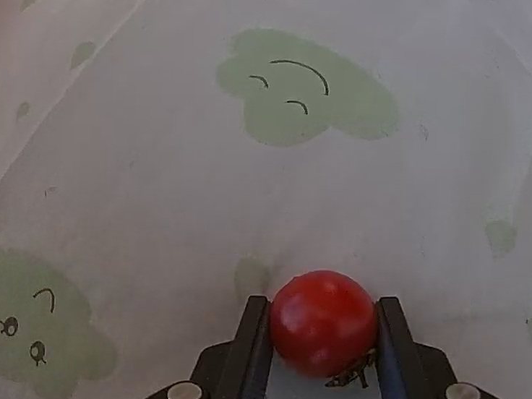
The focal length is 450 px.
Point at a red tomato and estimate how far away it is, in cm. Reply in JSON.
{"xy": [321, 314], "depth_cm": 10.4}
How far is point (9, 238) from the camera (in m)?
0.130
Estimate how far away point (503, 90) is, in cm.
15.2
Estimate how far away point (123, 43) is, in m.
0.161
